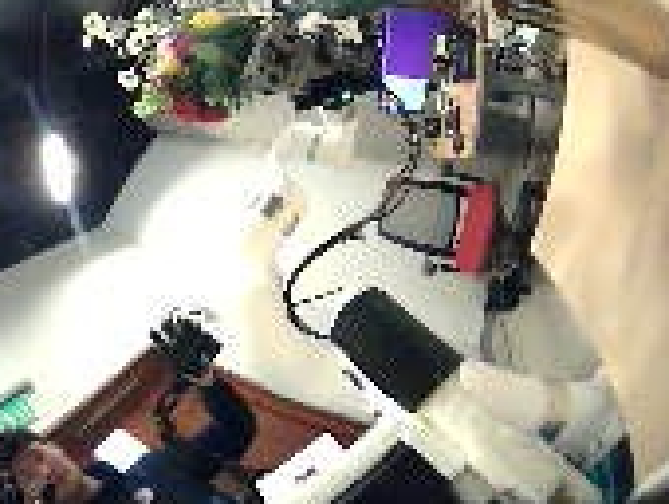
[request] In this image, is pixel 332,64 over 0.2 metres away from the camera?
[reply] Yes.
[request] In this image, is pixel 261,210 over 0.24 metres away from the camera?
[reply] Yes.
[request] In this image, is pixel 470,179 over 0.7 metres away from the camera?
[reply] Yes.
[request] In this image, is pixel 458,226 over 1.1 metres away from the camera?
[reply] Yes.
